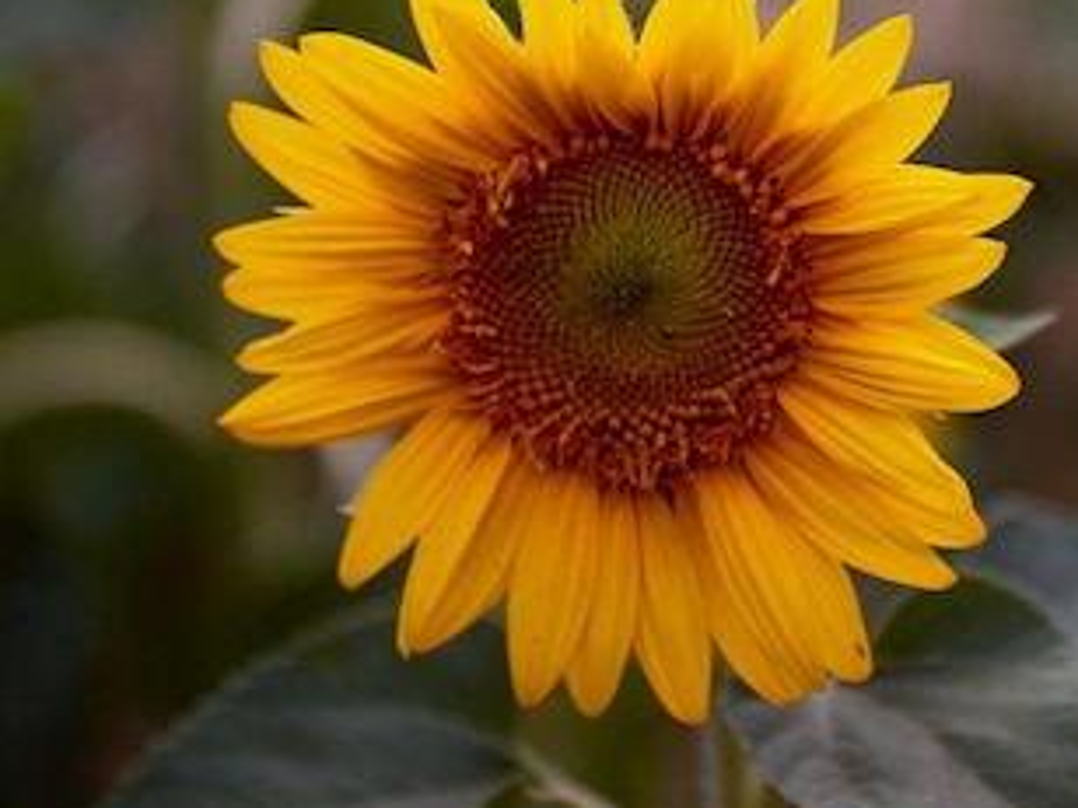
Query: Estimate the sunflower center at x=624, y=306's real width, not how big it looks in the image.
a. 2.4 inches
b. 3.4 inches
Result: a.
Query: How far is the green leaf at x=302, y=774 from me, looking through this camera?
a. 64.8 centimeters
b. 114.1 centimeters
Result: a.
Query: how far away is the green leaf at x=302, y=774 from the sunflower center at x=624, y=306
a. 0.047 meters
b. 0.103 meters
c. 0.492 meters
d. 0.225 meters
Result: b.
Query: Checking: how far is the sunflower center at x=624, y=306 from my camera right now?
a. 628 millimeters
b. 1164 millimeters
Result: a.
